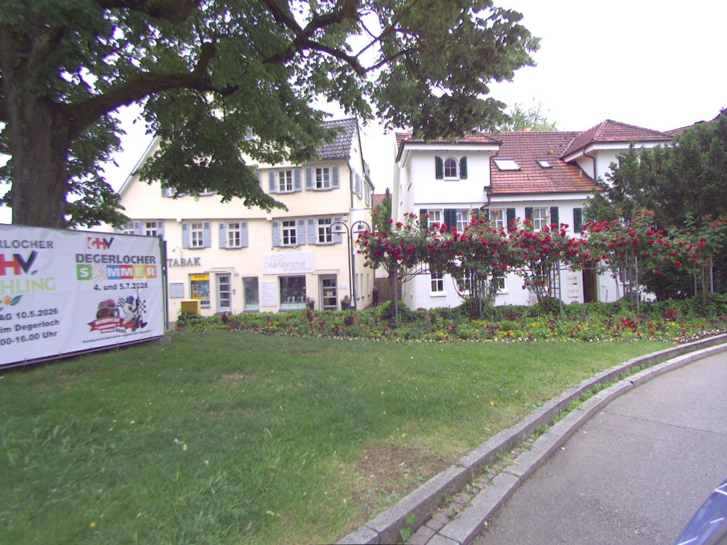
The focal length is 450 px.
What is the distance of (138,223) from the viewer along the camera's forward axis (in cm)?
2330

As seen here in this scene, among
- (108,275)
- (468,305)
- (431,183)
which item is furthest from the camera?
(431,183)

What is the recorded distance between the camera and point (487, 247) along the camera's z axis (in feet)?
38.4

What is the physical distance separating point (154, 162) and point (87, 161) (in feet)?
7.03

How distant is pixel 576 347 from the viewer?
7.78 metres

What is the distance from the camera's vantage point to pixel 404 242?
1143cm

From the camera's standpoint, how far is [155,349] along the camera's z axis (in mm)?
7564

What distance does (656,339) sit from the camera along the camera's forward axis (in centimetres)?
859

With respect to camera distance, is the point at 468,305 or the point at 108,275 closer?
the point at 108,275

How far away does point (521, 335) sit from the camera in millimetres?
9119

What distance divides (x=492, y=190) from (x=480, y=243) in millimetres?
10213

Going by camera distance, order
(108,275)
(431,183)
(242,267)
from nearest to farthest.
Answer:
1. (108,275)
2. (431,183)
3. (242,267)

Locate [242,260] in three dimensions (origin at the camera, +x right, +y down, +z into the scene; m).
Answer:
(-5.98, -0.55, 22.40)

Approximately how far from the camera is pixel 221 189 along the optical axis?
9730 millimetres

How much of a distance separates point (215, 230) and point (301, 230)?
4445 millimetres

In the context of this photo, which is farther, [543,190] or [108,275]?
[543,190]

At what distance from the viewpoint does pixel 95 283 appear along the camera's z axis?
7.08 meters

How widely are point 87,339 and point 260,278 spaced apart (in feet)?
50.4

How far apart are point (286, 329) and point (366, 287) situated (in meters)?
15.0

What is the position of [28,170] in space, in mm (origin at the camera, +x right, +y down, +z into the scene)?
(-5317, -1551, 7188)

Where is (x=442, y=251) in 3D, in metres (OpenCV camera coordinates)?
(2.12, -0.53, 12.09)

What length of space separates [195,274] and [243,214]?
390 cm

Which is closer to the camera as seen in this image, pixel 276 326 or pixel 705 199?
pixel 276 326
